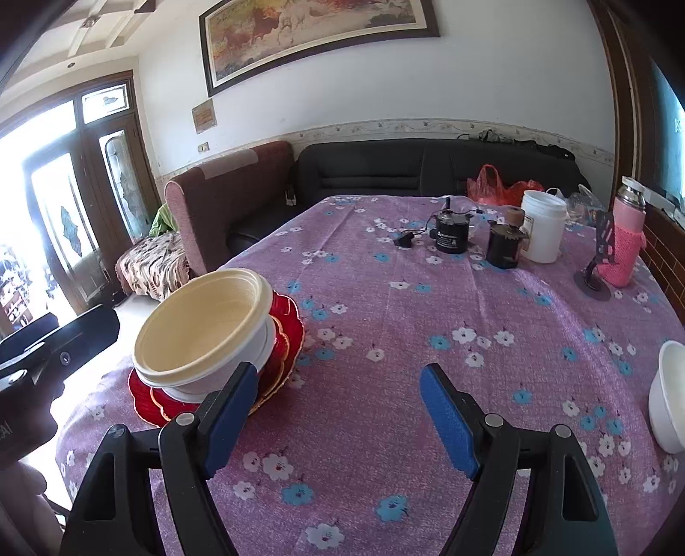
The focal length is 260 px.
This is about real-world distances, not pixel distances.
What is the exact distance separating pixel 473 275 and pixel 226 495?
0.395m

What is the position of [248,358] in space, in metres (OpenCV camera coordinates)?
(-0.068, 0.048, 0.189)

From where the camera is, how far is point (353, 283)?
36.6cm

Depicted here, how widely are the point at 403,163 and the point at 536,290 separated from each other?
1.265 m

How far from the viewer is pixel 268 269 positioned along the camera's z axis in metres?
0.424

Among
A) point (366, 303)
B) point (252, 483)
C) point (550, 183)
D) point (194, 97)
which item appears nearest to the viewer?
point (252, 483)

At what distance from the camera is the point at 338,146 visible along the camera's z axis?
1.466m

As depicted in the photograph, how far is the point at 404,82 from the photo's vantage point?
1.192m

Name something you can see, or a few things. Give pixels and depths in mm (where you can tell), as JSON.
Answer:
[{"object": "white jar", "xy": [544, 231], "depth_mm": 315}, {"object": "dark stand", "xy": [597, 270]}, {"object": "pink flask", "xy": [623, 240]}, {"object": "cream bowl", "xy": [206, 325], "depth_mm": 255}, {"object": "separate white bowl", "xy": [668, 398]}]

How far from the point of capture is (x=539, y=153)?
962mm

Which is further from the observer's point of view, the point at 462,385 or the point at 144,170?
the point at 144,170

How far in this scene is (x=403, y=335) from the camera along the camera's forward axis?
281 millimetres

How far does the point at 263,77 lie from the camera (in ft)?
4.709

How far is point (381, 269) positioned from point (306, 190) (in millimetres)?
1368

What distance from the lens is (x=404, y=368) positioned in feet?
0.799

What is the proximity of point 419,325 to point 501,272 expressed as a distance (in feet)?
0.590

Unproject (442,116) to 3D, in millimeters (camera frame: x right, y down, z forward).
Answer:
(643, -1102, 1247)

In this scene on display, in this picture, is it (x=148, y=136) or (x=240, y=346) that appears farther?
(x=148, y=136)
